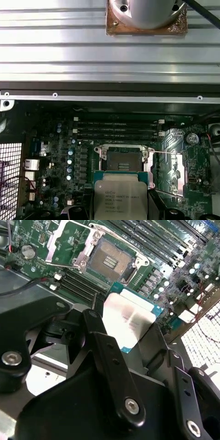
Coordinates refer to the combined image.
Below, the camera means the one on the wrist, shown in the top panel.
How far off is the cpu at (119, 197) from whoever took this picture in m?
0.14
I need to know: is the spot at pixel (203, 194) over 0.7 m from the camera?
Nope.
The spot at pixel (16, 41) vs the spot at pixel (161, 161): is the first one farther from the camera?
Yep.
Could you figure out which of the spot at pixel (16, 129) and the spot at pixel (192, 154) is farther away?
spot at pixel (192, 154)
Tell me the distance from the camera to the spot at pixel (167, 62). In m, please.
0.35
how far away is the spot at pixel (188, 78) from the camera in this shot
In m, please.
0.35
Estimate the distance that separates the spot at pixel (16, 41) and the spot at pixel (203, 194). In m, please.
0.45
